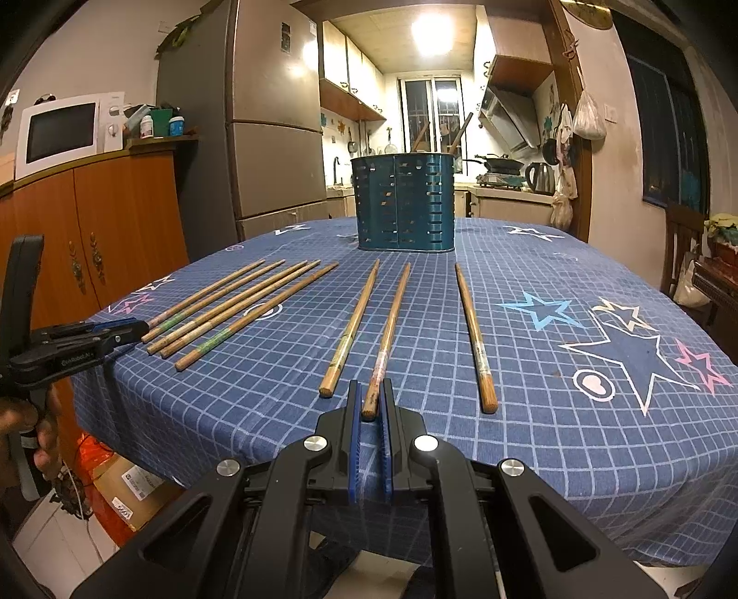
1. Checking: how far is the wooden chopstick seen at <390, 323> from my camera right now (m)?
0.193
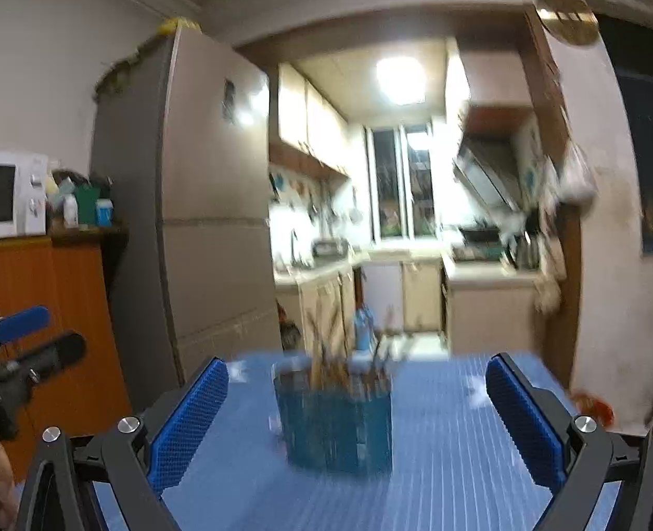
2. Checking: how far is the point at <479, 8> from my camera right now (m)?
0.994
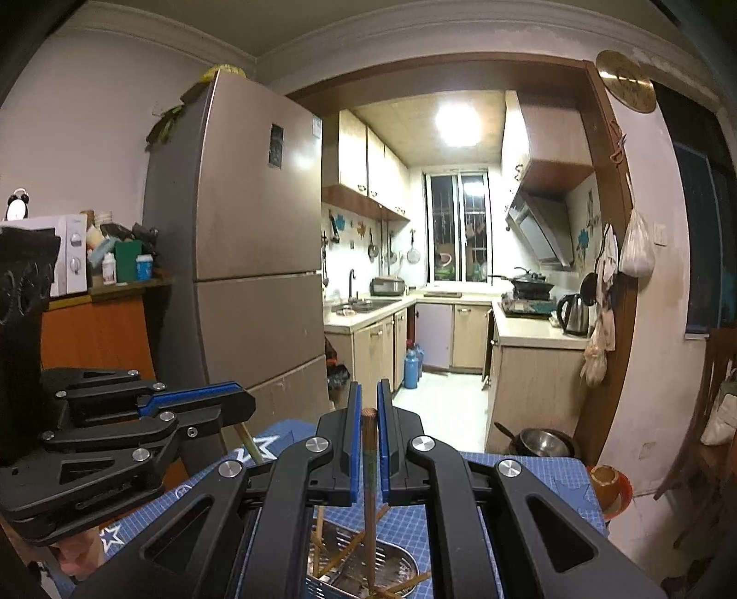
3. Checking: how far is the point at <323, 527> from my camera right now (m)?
0.241
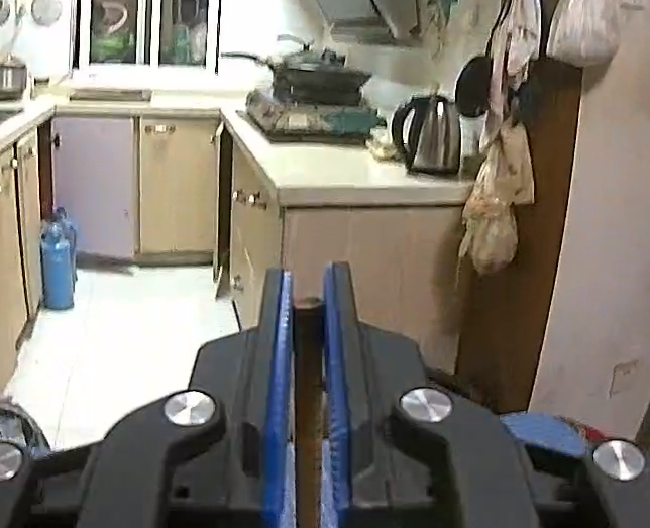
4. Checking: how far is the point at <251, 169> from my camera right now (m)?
1.823
